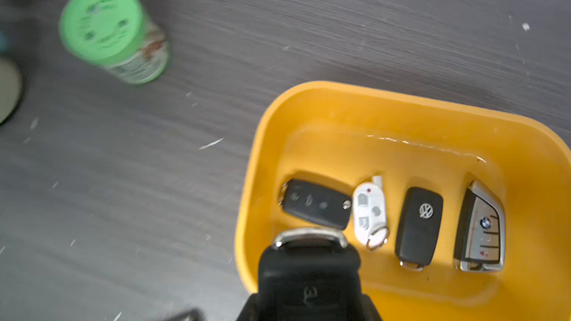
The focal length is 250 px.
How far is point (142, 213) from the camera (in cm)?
24.7
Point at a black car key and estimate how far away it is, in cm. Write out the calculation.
Location: (418, 227)
Edges: (399, 224), (438, 233)
Size in pixels = sqrt((438 - 399)**2 + (233 - 224)**2) = 40 px
Real size ~ 3.5 cm
Depth = focal length * real size / size in pixels = 250 * 3.5 / 40 = 21.9 cm
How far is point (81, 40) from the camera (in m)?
0.208
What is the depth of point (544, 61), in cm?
26.3
